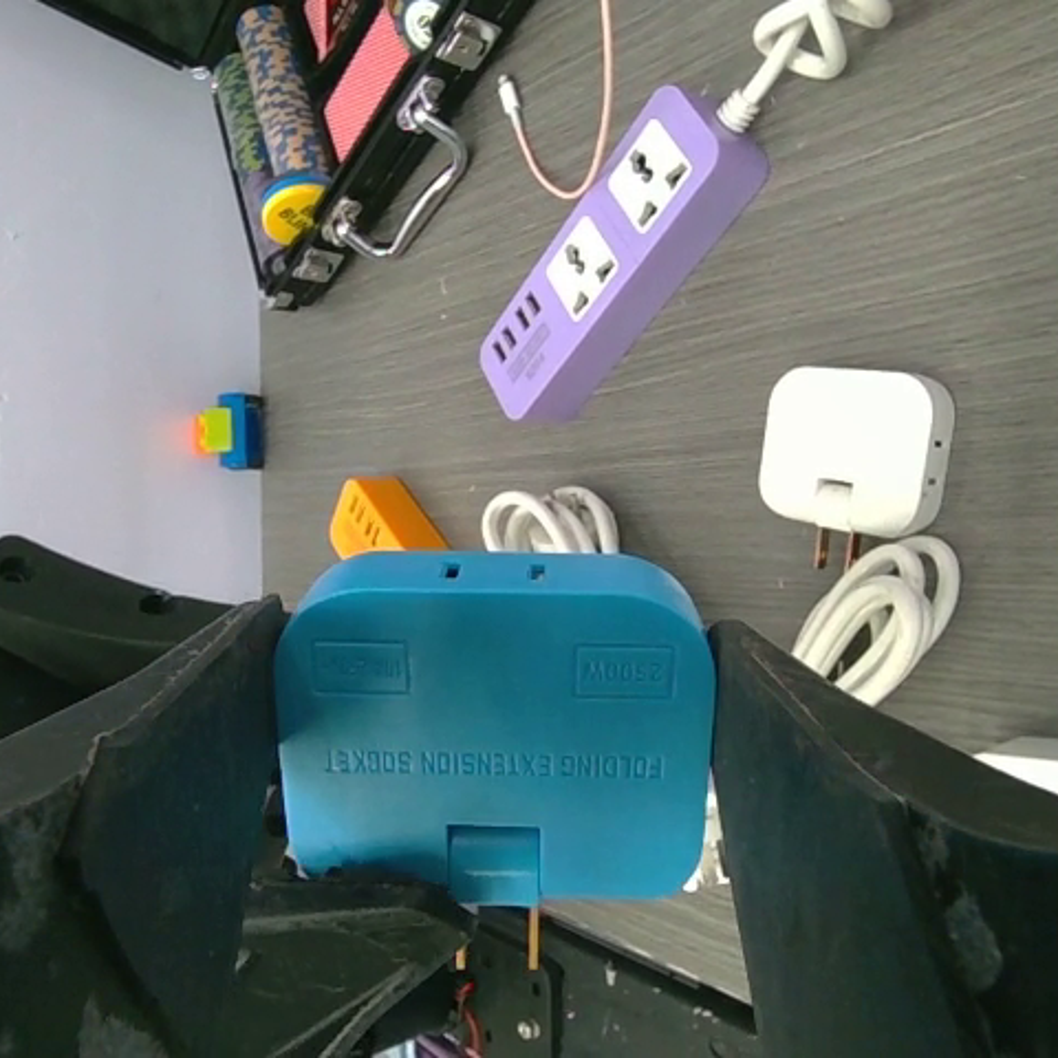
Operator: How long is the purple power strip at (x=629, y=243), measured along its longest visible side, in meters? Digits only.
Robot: 0.160
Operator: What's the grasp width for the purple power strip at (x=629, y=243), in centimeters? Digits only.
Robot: 5.8
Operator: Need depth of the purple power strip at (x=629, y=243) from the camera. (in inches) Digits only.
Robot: 15.5
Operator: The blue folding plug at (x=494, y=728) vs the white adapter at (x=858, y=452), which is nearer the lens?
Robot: blue folding plug
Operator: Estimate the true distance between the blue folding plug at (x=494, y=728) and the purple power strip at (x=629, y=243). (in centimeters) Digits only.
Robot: 29.9
